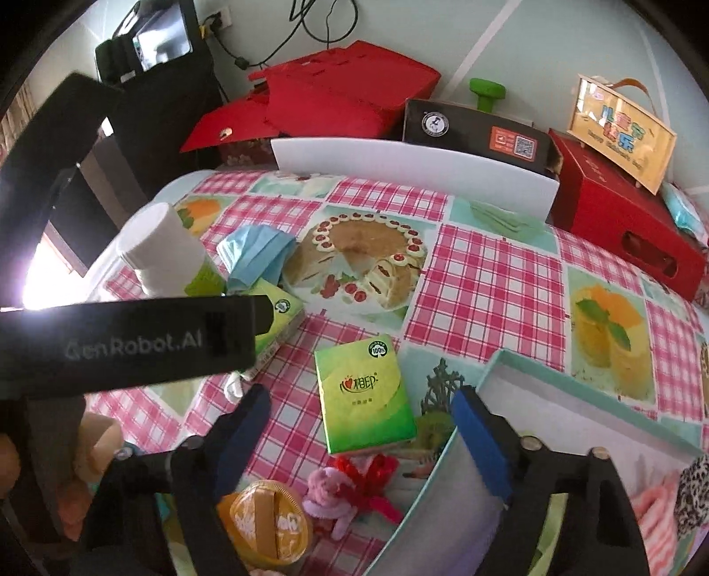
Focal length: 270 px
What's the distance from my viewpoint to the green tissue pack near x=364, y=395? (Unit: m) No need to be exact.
0.14 meters.
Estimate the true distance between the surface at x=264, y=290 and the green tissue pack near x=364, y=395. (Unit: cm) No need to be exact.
10 centimeters.
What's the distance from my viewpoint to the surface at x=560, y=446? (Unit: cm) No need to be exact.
12 centimeters.
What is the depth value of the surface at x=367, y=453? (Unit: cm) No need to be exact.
13 centimeters.
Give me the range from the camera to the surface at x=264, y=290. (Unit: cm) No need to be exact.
19 centimeters.
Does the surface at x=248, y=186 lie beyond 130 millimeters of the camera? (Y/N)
Y.
